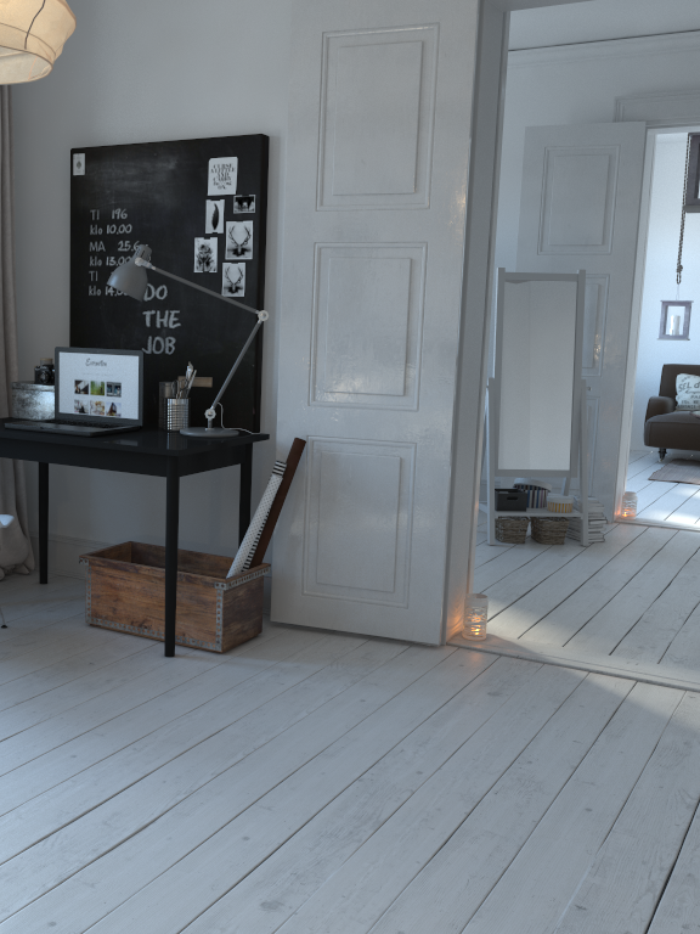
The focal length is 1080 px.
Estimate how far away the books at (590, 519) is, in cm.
606.0
